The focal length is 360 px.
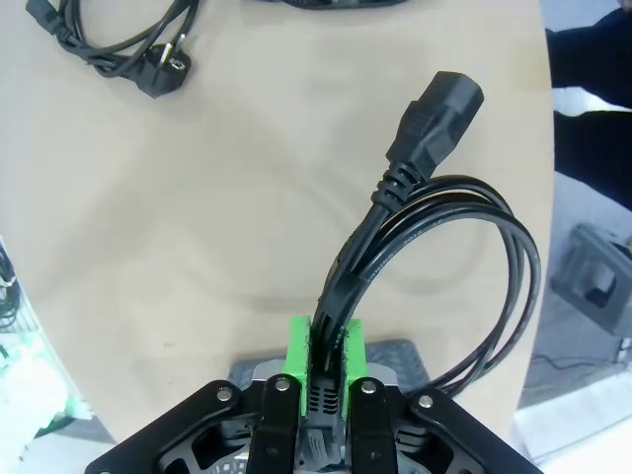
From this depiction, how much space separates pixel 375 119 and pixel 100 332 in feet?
1.193

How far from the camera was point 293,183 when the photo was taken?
287 mm

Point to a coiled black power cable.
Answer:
(395, 193)

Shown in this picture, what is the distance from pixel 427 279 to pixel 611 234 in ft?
4.907

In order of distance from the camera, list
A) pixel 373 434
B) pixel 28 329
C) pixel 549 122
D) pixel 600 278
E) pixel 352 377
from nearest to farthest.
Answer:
pixel 373 434 → pixel 352 377 → pixel 549 122 → pixel 28 329 → pixel 600 278

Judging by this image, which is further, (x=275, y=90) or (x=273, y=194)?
(x=273, y=194)

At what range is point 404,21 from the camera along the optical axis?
23.6 cm

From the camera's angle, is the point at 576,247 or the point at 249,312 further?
the point at 576,247

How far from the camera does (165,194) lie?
289 millimetres

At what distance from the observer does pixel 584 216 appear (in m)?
1.195

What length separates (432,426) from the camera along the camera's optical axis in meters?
0.085

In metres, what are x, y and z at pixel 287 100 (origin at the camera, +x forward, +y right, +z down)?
(0.261, -0.025, -0.110)

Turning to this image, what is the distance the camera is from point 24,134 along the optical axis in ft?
0.853

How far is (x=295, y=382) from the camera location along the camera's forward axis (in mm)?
101

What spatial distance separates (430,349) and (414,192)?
0.274 m

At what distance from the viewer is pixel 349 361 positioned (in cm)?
11.3

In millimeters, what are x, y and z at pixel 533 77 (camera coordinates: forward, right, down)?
(248, 184, -143)

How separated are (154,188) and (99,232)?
8.0cm
